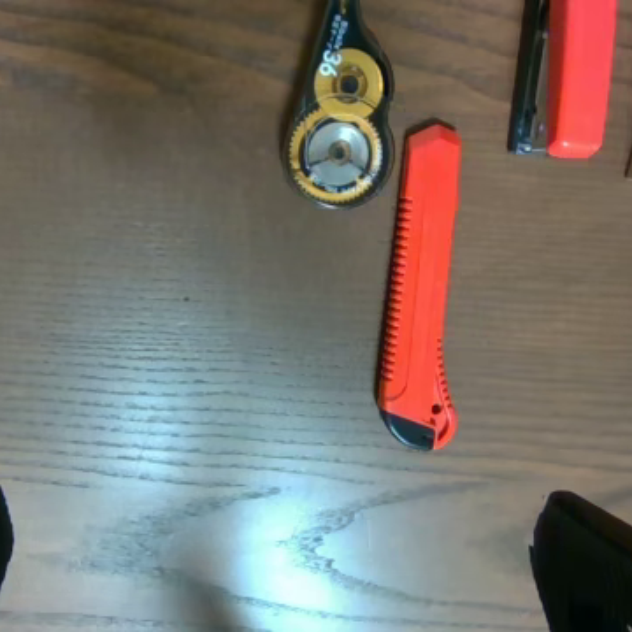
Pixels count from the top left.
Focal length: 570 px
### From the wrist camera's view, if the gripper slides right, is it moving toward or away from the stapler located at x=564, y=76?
toward

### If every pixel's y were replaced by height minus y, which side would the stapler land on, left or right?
right

